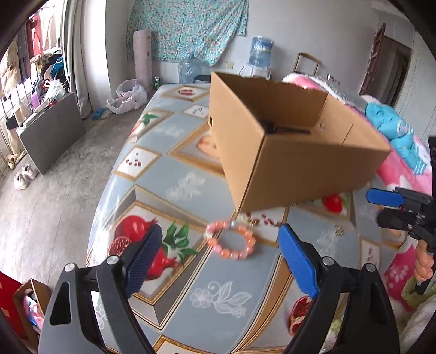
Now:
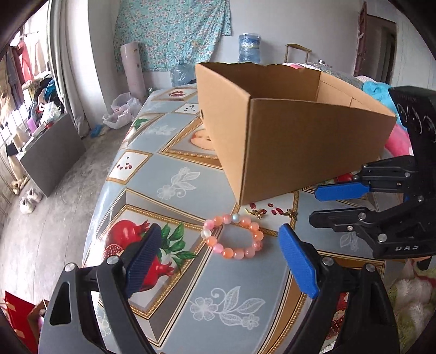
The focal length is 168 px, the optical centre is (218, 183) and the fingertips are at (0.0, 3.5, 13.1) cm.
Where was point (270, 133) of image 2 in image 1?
[274, 164]
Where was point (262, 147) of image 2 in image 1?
[265, 174]
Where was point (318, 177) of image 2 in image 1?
[309, 195]
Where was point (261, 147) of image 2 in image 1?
[265, 173]
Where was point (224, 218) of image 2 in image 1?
[224, 224]
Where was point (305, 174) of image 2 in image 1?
[299, 193]
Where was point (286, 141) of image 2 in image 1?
[286, 170]
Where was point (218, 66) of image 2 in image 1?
[232, 78]
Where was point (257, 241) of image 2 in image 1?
[250, 246]
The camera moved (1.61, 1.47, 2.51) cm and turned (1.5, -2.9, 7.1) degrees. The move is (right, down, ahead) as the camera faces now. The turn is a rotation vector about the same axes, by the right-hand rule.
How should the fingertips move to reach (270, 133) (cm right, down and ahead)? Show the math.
Match in image 1: (274, 164)
Lens distortion: small
Corrected for the turn = (274, 164) rotated by (-1.5, 2.9, -7.1) degrees = (281, 161)
Disparity in y = 161 - 133 = 28 px
Pixels from centre = 161 - 183 = -22 px
Depth = (focal length * move down - pixels from centre * move ahead) / disparity = (168 * 1.47 - (-22) * 2.51) / 28 = (246.96 - (-55.22)) / 28 = 302.18 / 28 = 10.8 cm
Right of the camera ~ 3.6 cm
Down from the camera ~ -3.5 cm
Offset = (right, down, depth) - fingertips = (3.6, -3.5, 10.8) - (0.0, 3.5, 13.1) = (3.6, -7.0, -2.3) cm
Would closing now pinch that exact spot? no
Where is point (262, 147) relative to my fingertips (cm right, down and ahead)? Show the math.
Match in image 1: (265, 174)
Lens distortion: small
Corrected for the turn = (265, 174) rotated by (-1.5, 2.9, -7.1) degrees = (273, 172)
Disparity in y = 172 - 147 = 25 px
Pixels from centre = 172 - 183 = -11 px
Depth = (focal length * move down - pixels from centre * move ahead) / disparity = (168 * 1.47 - (-11) * 2.51) / 25 = (246.96 - (-27.61)) / 25 = 274.57 / 25 = 11.0 cm
Right of the camera = (x - centre x) * depth / focal length = (262 - 218) * 11.0 / 168 = 2.9 cm
Down from the camera = (y - centre y) * depth / focal length = (147 - 183) * 11.0 / 168 = -2.4 cm
Offset = (right, down, depth) - fingertips = (2.9, -2.4, 11.0) - (0.0, 3.5, 13.1) = (2.9, -5.9, -2.1) cm
Would closing now pinch that exact spot? no
